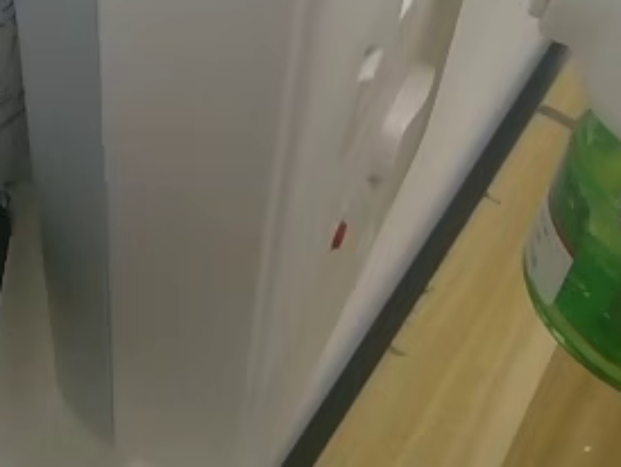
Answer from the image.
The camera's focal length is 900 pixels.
> How far away does pixel (504, 121) sit from the point where this was shot?
0.453 m
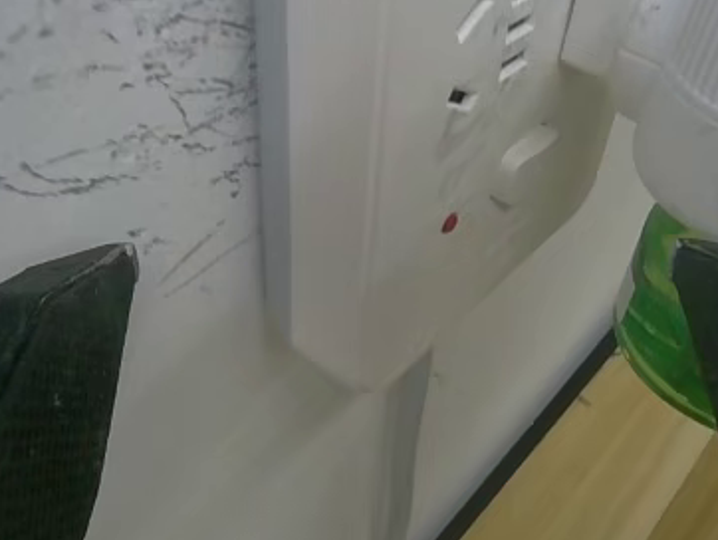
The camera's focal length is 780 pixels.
> How far away does pixel (54, 302) sit from the point where this was shot?
0.079 m
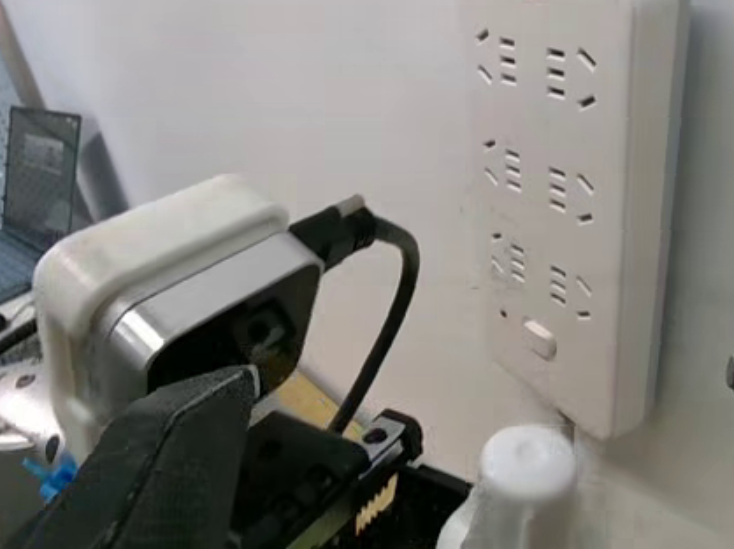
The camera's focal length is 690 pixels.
> How far away does pixel (518, 411) sit from the point where this was shot?
0.369 m
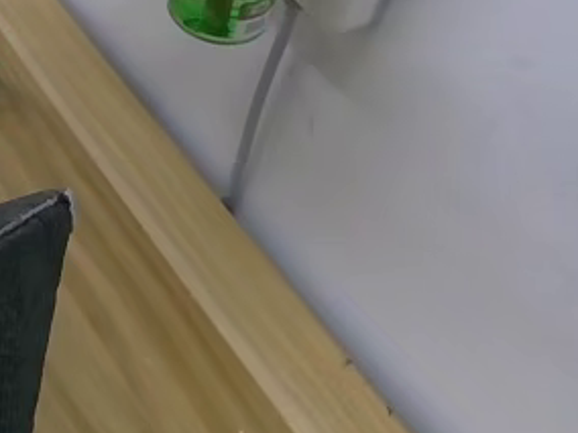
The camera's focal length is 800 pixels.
> How far away does pixel (84, 352) sit from the point where this was shot?
0.407 m
